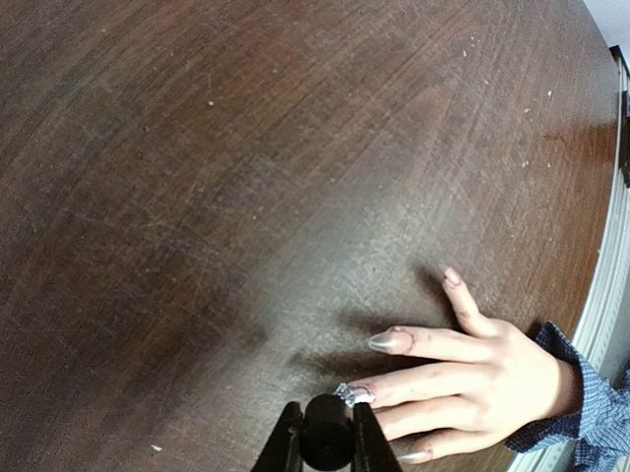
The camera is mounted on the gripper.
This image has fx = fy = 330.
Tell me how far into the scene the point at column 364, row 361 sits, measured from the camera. roughly 155 millimeters
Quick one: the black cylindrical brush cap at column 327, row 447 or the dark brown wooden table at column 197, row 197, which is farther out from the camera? the dark brown wooden table
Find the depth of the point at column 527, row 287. roughly 214 millimeters
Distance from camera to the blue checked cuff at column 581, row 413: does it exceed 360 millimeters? no
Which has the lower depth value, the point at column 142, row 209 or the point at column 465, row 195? the point at column 142, row 209
